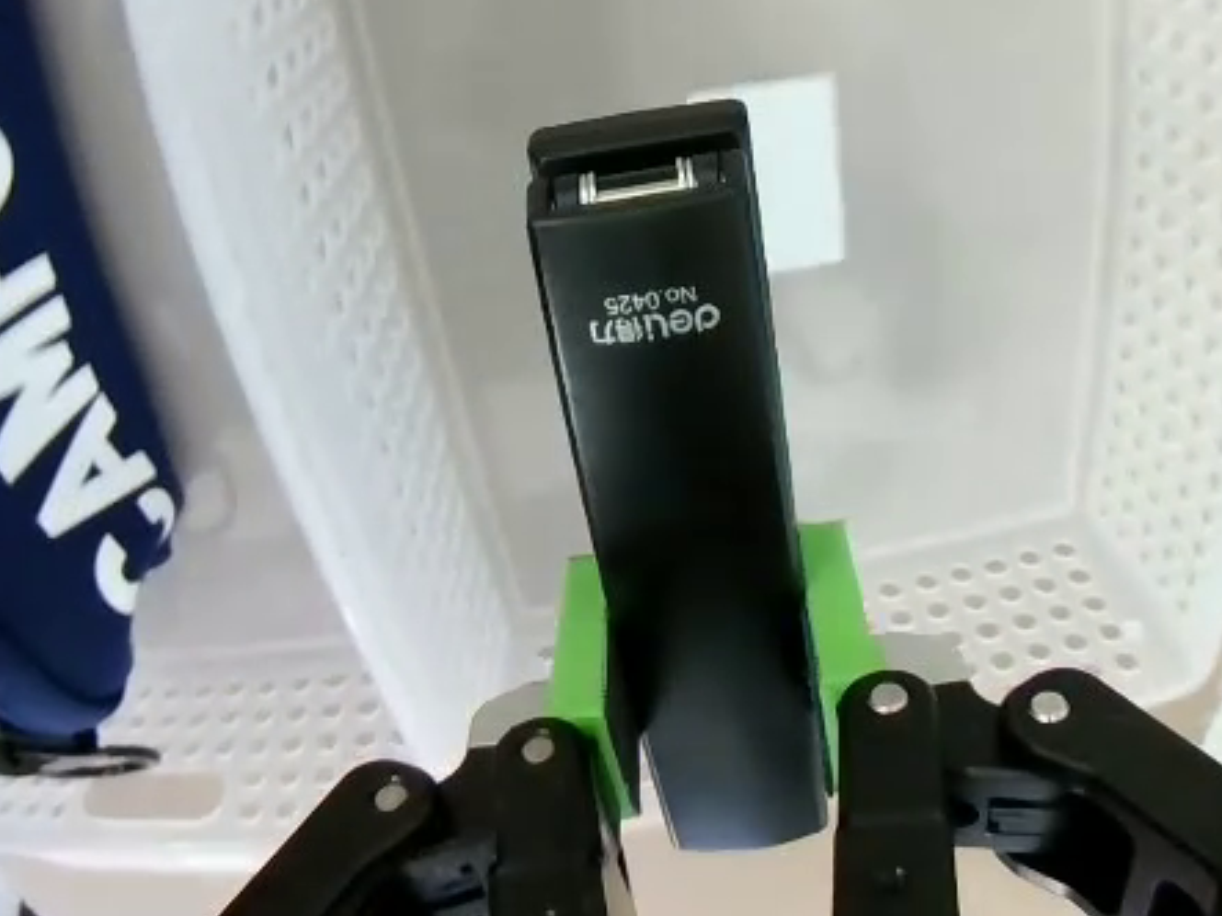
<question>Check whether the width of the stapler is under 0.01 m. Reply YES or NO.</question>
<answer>NO</answer>
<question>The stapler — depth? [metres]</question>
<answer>0.124 m</answer>
